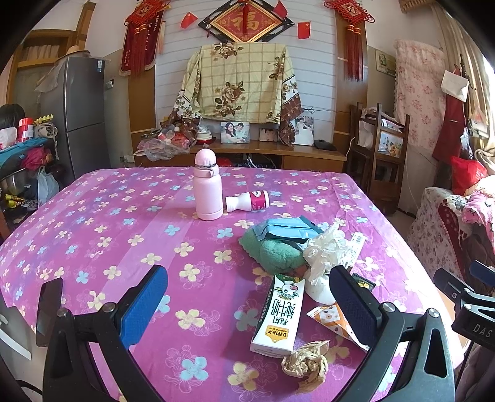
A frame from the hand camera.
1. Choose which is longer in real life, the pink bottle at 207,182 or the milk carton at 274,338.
The pink bottle.
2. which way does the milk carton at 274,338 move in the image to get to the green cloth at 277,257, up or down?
Up.
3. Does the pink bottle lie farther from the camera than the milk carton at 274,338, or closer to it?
Farther.
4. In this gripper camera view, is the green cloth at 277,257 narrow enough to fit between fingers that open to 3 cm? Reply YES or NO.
NO.
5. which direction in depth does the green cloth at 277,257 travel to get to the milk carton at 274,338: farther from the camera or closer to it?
Closer.
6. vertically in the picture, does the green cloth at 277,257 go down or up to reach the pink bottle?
Up.
